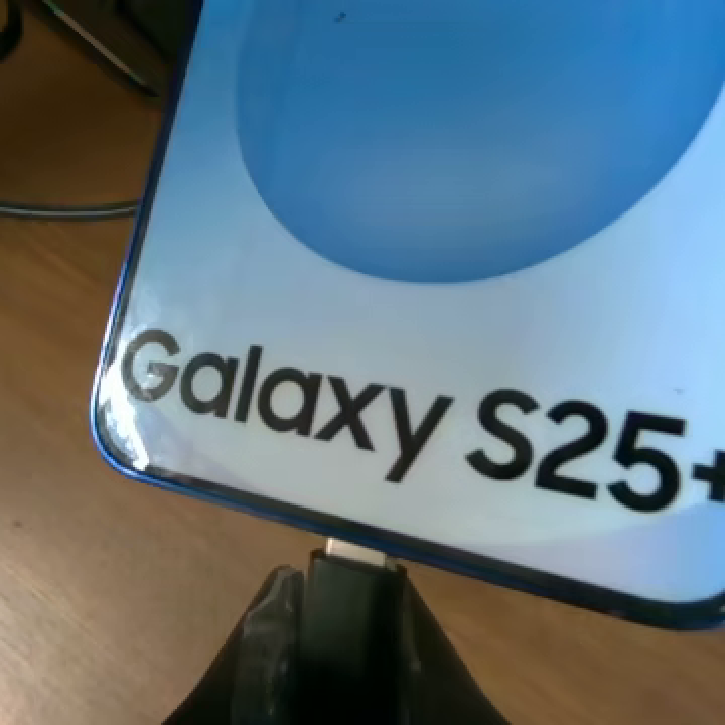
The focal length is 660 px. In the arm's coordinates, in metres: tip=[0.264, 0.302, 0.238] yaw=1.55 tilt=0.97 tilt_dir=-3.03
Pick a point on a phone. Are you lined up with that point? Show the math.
Phone: pixel (460, 359)
Spot straight below the gripper: (347, 600)
Gap right in the image ≈ 0.020 m
Gap up in the image ≈ 0.018 m
Image right, in the arm's axes = (cos(yaw), sin(yaw)) = (cos(1.55), sin(1.55)) = (0.021, 1.000)
Image up, in the arm's axes = (-sin(yaw), cos(yaw)) = (-1.000, 0.021)
Move = gap right × image right + gap up × image up = 0.020 × (0.021, 1.000) + 0.018 × (-1.000, 0.021) = (-0.018, 0.020) m
New position = tip + move = (0.264, 0.302) + (-0.018, 0.020) = (0.246, 0.322) m
Length of the move = √((-0.018)² + 0.020²) = 0.027 m
Lined up (within 0.02 m)? 0.027 ≥ 0.02, so no
